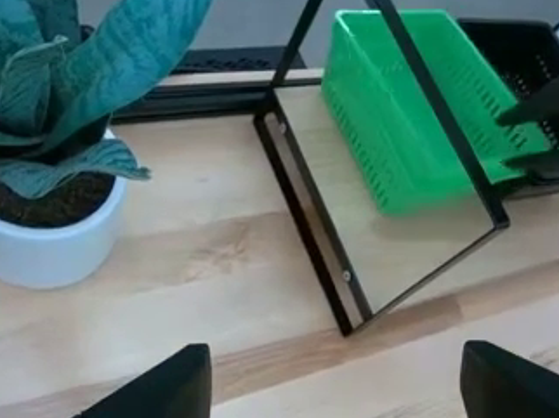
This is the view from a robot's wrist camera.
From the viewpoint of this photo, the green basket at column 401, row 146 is 37.4cm away.
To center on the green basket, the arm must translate right.
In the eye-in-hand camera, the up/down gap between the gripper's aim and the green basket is 0.5cm up.
